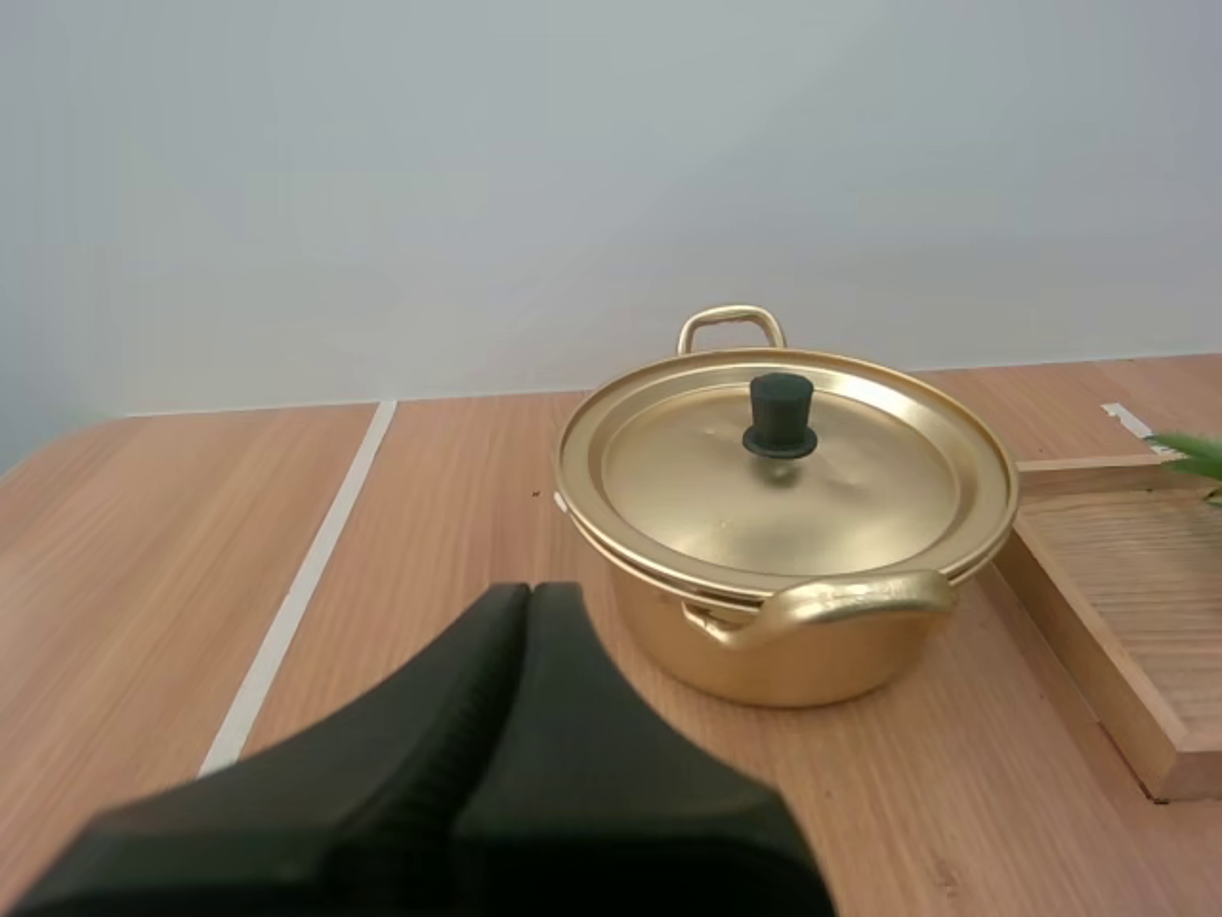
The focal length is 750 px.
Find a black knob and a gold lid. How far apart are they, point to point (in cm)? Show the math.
Black knob: at (778, 434), depth ≈ 27.6 cm
Gold lid: at (905, 486), depth ≈ 26.9 cm
Offset in the image plane ≈ 4.9 cm
Depth offset = 27.6 − 26.9 = 0.7 cm
Total distance = √(offset in the image plane² + depth offset²) = √(4.9² + 0.7²) = 4.9 cm
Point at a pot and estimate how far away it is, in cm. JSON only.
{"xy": [791, 507], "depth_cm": 25.7}
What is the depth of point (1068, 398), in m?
0.458
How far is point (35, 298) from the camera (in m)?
0.456
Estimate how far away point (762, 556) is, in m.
0.240
